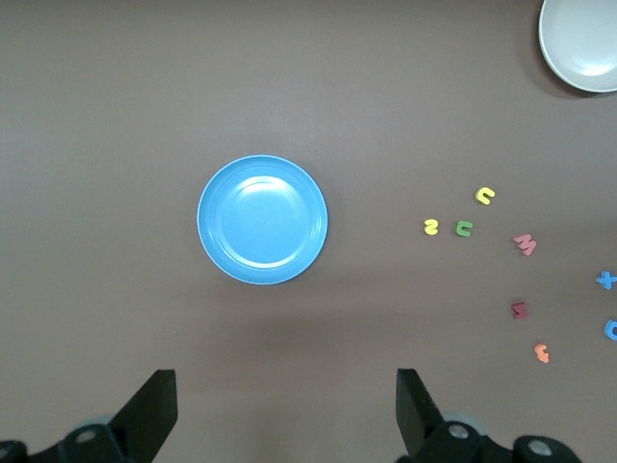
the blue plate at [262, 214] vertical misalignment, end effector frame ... Up 5.8 centimeters.
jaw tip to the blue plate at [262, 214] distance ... 43.4 centimeters.
